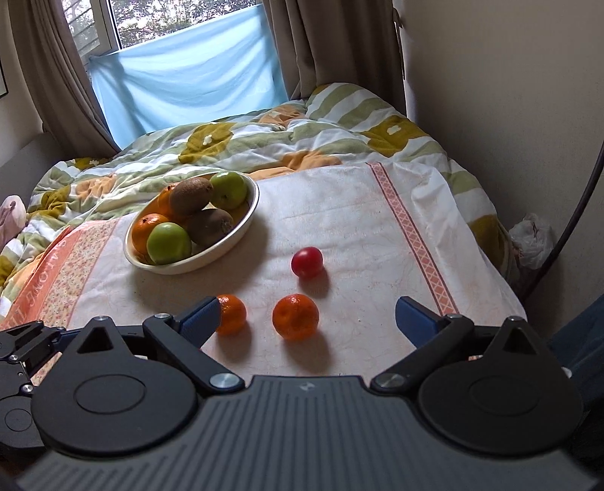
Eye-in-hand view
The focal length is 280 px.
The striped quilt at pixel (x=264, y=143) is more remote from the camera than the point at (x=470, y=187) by 33.1 centimetres.
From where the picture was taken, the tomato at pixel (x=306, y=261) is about 26.9 centimetres away.
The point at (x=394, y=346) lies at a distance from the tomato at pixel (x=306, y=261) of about 11.3 centimetres.
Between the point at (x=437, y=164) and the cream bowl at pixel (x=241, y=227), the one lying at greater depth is the point at (x=437, y=164).
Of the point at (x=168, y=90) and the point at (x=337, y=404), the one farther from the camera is the point at (x=168, y=90).
